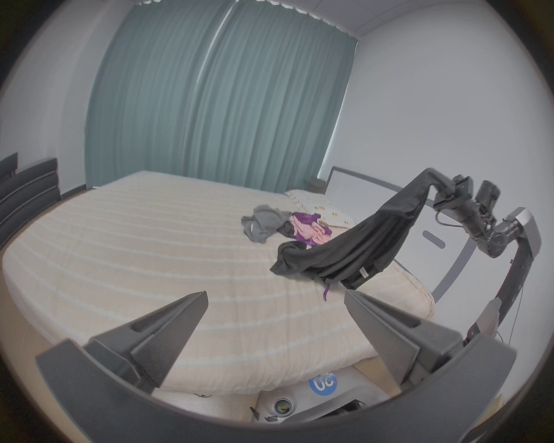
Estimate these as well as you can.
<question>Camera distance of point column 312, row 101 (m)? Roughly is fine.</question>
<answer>1.46 m.</answer>
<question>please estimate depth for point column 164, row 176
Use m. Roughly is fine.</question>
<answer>1.14 m.</answer>
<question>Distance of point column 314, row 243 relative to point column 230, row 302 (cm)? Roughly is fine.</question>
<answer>52 cm.</answer>
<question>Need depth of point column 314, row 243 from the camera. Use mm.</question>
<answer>746 mm.</answer>
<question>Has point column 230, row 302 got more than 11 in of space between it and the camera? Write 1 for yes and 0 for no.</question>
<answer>1</answer>
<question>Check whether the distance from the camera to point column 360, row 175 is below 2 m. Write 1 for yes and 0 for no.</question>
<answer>1</answer>
